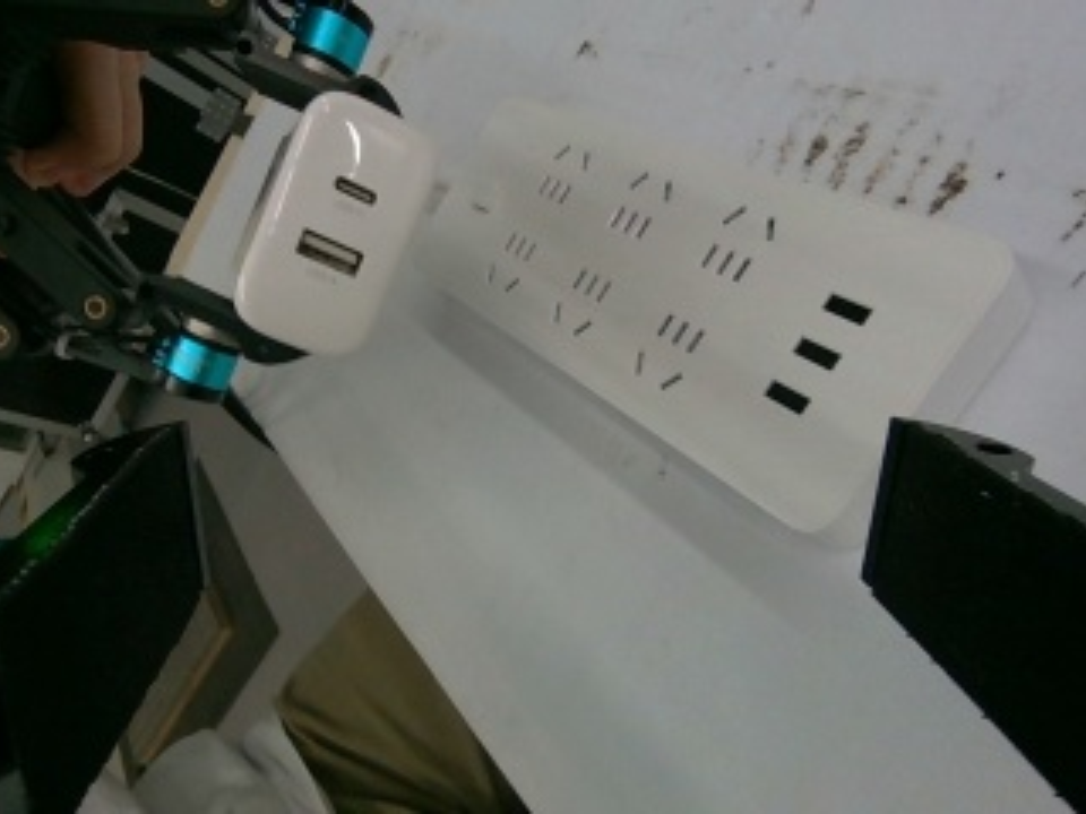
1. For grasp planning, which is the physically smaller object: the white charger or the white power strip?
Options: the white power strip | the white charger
the white charger
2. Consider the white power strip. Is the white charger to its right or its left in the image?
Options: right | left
left
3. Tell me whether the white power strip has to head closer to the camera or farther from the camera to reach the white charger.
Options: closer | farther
closer
